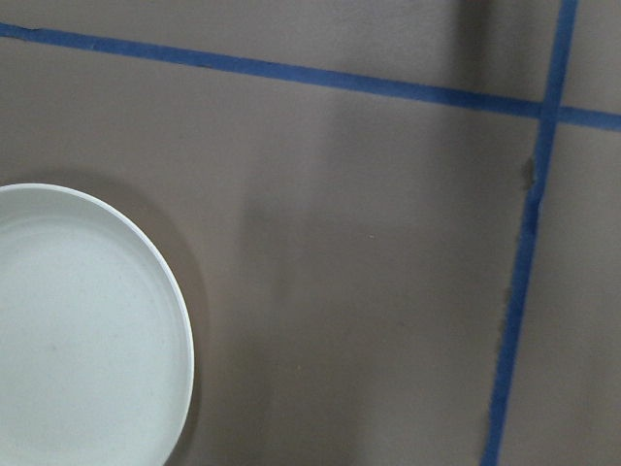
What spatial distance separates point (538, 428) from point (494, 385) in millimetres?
35

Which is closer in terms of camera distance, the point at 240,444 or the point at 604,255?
the point at 604,255

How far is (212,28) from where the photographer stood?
0.282 m

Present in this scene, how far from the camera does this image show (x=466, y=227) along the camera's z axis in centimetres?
26.7

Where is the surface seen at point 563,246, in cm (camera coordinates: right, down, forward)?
(14.7, 0.9, 26.2)

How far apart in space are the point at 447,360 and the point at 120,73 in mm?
272

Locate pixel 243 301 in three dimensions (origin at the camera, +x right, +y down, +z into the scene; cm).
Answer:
(-4.3, 4.4, 28.0)

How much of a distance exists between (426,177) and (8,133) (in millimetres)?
272

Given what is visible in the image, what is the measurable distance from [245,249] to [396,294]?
96 millimetres

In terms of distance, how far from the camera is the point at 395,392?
0.271 m

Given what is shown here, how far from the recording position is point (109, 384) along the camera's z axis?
28.6cm

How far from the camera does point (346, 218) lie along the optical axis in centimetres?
27.4

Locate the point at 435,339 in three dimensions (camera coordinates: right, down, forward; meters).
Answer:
(0.074, 0.065, 0.269)

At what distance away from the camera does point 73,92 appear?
0.954ft

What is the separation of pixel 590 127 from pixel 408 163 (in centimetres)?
10.6

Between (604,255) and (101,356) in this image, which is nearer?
(604,255)

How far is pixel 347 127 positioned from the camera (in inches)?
10.79

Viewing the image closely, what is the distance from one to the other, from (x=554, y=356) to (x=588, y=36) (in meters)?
0.188

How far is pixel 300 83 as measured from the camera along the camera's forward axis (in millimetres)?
277

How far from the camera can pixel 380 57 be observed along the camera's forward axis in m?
0.272
